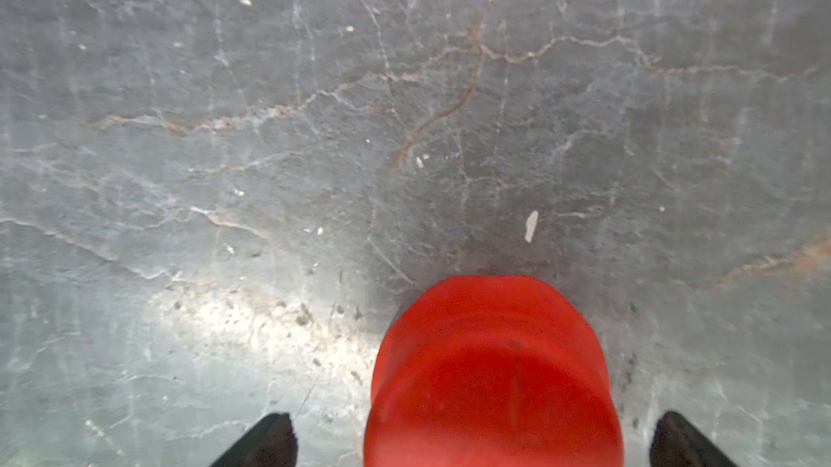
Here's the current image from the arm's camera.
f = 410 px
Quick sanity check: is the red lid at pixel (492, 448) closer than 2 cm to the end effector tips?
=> Yes.
